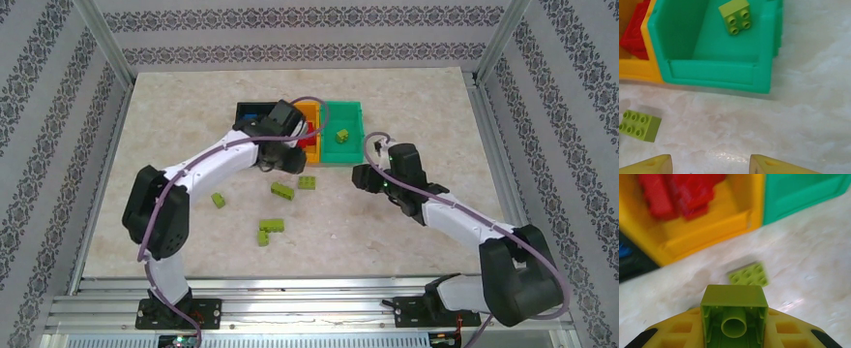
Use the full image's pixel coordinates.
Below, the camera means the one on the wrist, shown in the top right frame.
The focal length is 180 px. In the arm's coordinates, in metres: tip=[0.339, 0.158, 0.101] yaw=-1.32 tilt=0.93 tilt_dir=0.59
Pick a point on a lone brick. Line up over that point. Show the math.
Lone brick: pixel (736, 14)
Spot straight below the gripper: (748, 166)
Gap right in the image ≈ 0.010 m (measured parallel to the ground, though from here the point appears left of the landing spot)
Gap up in the image ≈ 0.161 m
Image right, in the arm's axes = (cos(yaw), sin(yaw)) = (cos(-1.32), sin(-1.32)) = (0.248, -0.969)
Image up, in the arm's axes = (-sin(yaw), cos(yaw)) = (0.969, 0.248)
Move = gap right * image right + gap up * image up = 0.010 * (0.248, -0.969) + 0.161 * (0.969, 0.248) = (0.158, 0.030) m
New position = tip + move = (0.339, 0.158) + (0.158, 0.030) = (0.497, 0.188) m
Distance to move = sqrt(0.158^2 + 0.030^2) = 0.161 m
Lined up already (within 0.02 m)? 0.161 >= 0.02, so no
